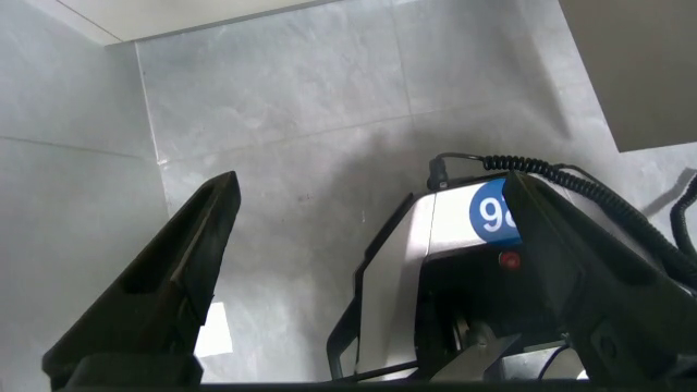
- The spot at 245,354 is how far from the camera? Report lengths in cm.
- Roughly 79.5 centimeters from the viewpoint.
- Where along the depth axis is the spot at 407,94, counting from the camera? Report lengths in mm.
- The camera is 760 millimeters from the spot at 407,94.
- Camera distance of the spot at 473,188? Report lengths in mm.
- Somewhere near 513 millimeters.
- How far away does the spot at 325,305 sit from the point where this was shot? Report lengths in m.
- Looks like 0.786 meters.
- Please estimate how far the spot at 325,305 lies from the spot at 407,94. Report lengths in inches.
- Around 19.4 inches.
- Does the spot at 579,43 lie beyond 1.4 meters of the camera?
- Nope.
